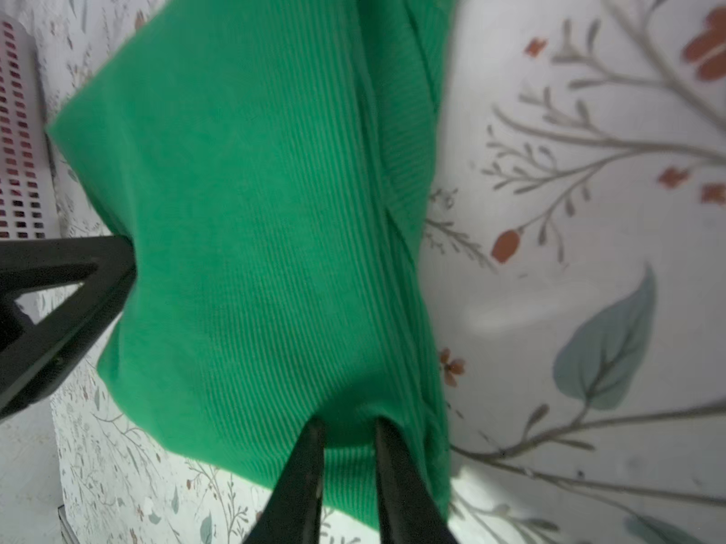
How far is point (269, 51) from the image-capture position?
8.3 cm

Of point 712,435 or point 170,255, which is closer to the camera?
point 712,435

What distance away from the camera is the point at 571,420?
7.9cm

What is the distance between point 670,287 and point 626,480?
0.043m

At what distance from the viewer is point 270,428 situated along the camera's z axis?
0.101 meters

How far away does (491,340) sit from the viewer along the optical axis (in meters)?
0.087

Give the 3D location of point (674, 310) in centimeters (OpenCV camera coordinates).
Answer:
(6.5, 0.7, 6.6)

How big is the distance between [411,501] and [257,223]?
80 mm

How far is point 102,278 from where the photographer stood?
123mm

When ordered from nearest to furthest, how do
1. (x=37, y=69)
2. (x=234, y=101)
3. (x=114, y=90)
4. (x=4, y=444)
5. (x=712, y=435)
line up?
(x=712, y=435) → (x=234, y=101) → (x=114, y=90) → (x=37, y=69) → (x=4, y=444)

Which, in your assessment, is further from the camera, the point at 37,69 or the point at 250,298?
the point at 37,69

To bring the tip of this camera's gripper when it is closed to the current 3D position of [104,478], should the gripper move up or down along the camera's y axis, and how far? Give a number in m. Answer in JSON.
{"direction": "down", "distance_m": 0.176}

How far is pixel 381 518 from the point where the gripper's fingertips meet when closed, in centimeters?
2.1

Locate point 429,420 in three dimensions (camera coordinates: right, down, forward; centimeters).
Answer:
(1.9, 4.1, 9.2)

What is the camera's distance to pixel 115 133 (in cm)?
11.9

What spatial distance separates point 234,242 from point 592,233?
0.328 feet

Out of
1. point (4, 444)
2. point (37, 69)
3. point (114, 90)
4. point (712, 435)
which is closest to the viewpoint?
point (712, 435)

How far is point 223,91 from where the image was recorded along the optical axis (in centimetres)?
9.1

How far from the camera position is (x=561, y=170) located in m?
0.074

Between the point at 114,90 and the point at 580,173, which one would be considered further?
the point at 114,90

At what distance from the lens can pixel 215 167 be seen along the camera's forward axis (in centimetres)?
9.9

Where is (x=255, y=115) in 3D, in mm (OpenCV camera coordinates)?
(-32, -44, 89)

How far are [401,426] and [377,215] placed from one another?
2.20 inches

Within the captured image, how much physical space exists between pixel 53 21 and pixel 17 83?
0.277 feet

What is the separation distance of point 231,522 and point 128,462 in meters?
0.181

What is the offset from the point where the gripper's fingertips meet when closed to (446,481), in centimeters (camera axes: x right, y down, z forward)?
(3.0, 1.2, 0.1)

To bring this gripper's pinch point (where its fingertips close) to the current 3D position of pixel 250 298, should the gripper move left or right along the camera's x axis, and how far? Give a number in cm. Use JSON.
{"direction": "left", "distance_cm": 3.3}
